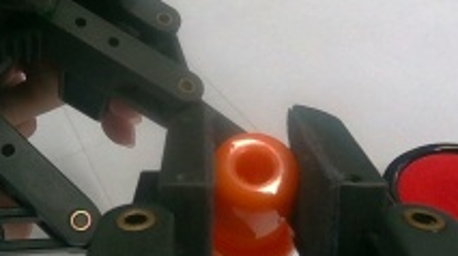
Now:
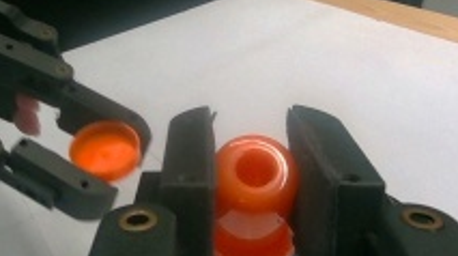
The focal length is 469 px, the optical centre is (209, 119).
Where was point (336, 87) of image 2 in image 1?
[431, 28]
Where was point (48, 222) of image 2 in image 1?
[109, 155]
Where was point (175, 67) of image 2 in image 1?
out of view
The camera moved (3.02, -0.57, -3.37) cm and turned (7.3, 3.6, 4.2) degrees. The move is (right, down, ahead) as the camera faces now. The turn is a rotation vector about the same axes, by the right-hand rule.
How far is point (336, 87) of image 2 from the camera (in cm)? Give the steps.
Match in image 1: (431, 28)
Lens distortion: small
Without the rotation = (431, 28) rotated by (-7.3, -3.6, -4.2) degrees = (388, 76)
Shift in x = 388 - 336 = 52 px
Pixels from centre = 388 - 209 = 179 px
Depth = (focal length × move right - pixels from centre × move ahead) / shift = (469 × 3.02 - 179 × (-3.37)) / 52 = (1416.38 - (-603.23)) / 52 = 2019.61 / 52 = 38.8 cm
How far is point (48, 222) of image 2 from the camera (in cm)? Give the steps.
Match in image 1: (109, 155)
Lens distortion: small
Without the rotation = (109, 155) rotated by (-7.3, -3.6, -4.2) degrees = (81, 226)
Shift in x = 81 - 48 = 33 px
Pixels from centre = 81 - 209 = -128 px
Depth = (focal length × move right - pixels from centre × move ahead) / shift = (469 × 3.02 - (-128) × (-3.37)) / 33 = (1416.38 - 431.36) / 33 = 985.02 / 33 = 29.8 cm
